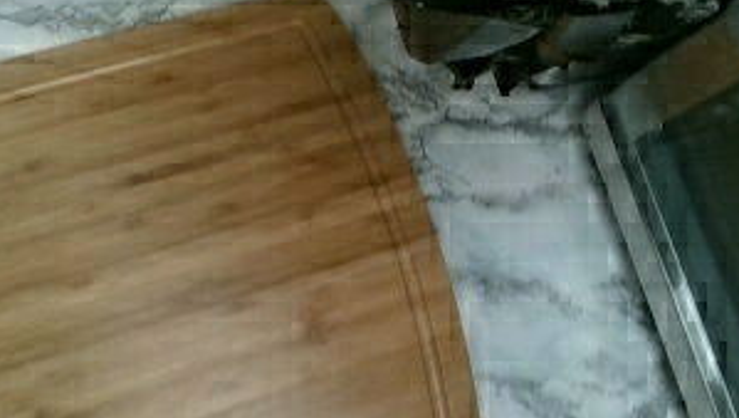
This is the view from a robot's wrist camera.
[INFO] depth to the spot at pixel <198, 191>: 409 mm.
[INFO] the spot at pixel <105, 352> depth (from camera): 386 mm.
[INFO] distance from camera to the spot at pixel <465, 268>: 438 mm.
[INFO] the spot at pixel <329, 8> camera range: 442 mm.
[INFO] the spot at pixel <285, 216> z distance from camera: 413 mm.
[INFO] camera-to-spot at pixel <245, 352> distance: 394 mm.
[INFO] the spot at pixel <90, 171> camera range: 404 mm.
